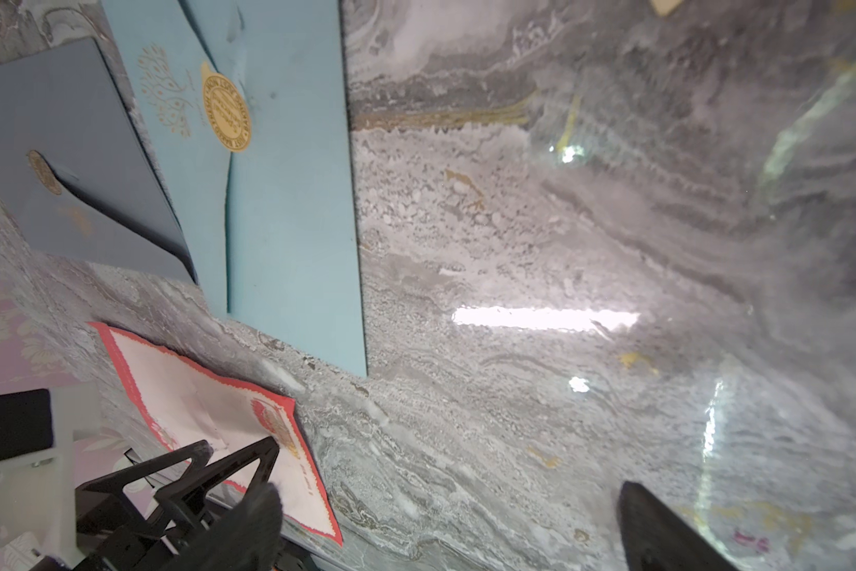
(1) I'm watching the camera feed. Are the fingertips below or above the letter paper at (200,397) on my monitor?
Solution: Below
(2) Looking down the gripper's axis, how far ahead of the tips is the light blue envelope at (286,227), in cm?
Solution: 8.7 centimetres
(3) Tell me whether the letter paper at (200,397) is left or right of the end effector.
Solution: Left
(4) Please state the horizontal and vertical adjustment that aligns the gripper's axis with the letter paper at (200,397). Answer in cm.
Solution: Left 21.0 centimetres and down 10.8 centimetres
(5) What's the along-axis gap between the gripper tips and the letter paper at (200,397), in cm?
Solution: 16.7 centimetres
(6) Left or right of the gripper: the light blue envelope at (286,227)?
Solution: Left
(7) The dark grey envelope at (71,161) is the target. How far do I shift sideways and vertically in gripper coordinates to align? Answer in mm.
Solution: Left 216 millimetres and up 68 millimetres
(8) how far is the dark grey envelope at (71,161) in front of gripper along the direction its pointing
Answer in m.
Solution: 0.148 metres
